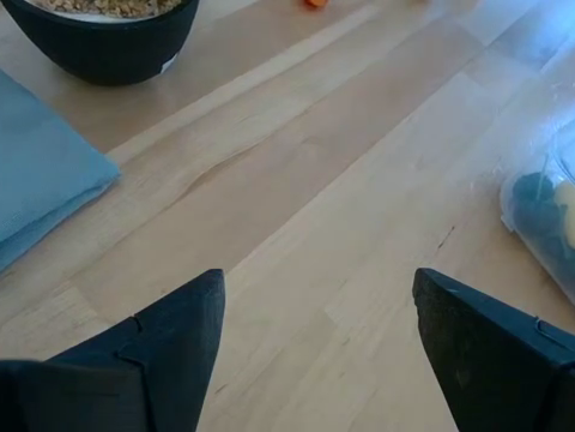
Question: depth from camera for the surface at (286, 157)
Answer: approx. 251 mm

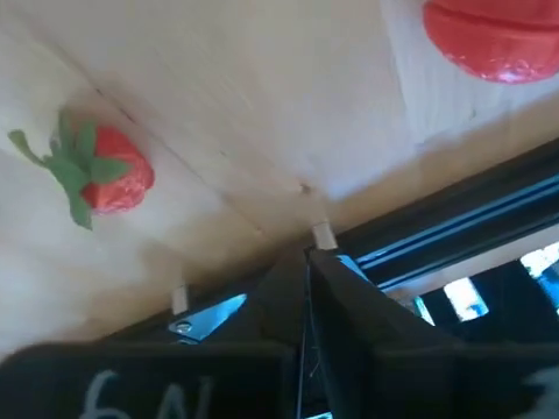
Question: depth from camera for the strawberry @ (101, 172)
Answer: approx. 126 mm

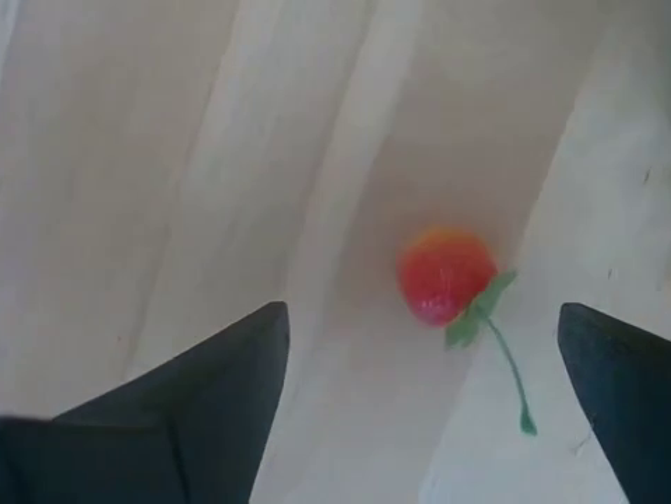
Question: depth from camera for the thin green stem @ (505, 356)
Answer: approx. 133 mm

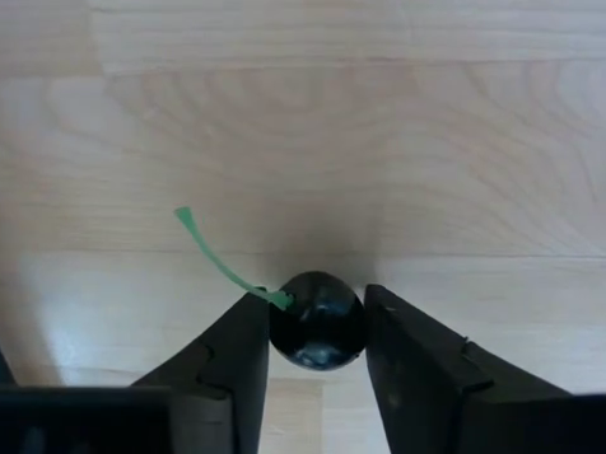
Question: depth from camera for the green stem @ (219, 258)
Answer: approx. 112 mm

